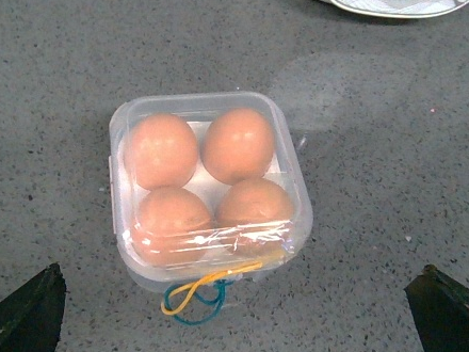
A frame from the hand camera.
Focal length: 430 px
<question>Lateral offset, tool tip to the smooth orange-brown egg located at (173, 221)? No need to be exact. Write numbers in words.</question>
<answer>two centimetres left</answer>
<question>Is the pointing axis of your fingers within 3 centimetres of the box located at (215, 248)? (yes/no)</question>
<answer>no</answer>
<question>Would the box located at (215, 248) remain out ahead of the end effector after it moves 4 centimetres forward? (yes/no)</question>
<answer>yes</answer>
